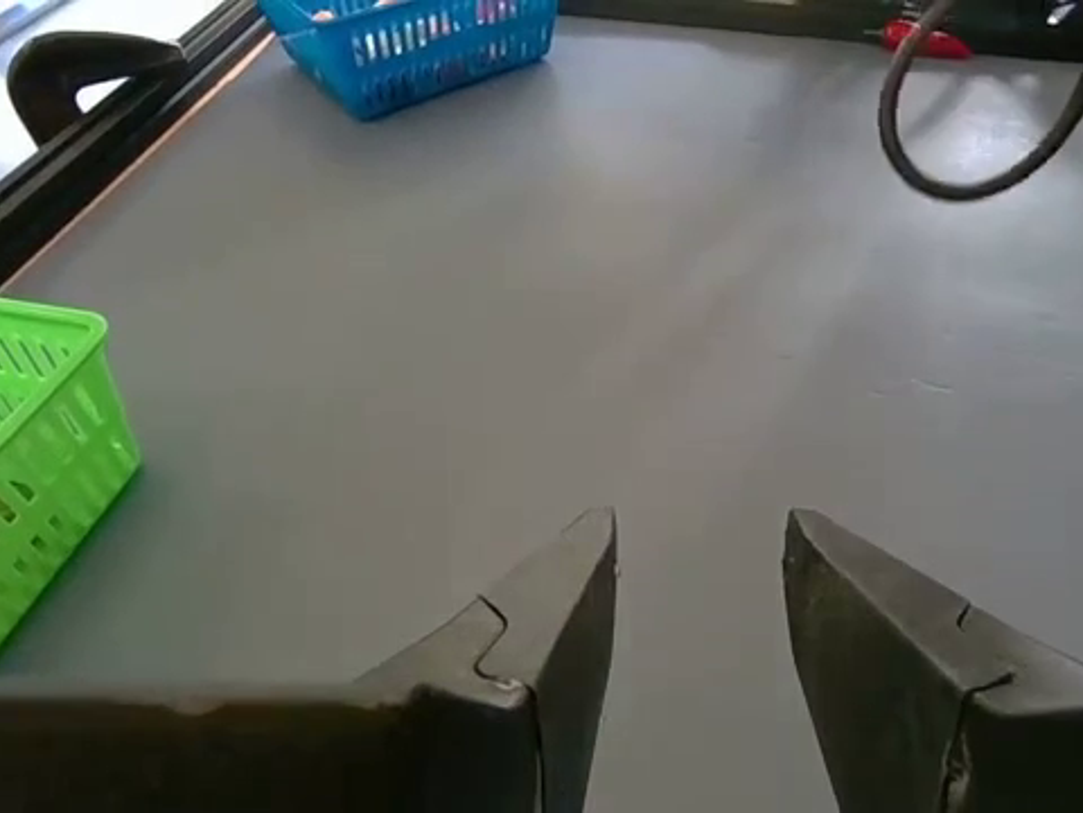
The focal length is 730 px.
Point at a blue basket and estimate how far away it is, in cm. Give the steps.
Position in the image: (389, 55)
Endpoints: (294, 59), (535, 59)
Span in the image = 535 − 294 = 241 px
Physical span ≈ 13.3 cm
Distance from the camera = focal length × physical span / span in the image = 730 × 13.3 / 241 = 40.3 cm
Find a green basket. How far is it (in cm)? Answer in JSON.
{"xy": [23, 443], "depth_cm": 19.0}
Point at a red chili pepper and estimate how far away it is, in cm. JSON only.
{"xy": [944, 46], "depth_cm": 44.4}
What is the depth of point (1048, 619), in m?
0.218
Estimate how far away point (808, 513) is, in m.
0.107
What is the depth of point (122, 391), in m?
0.267
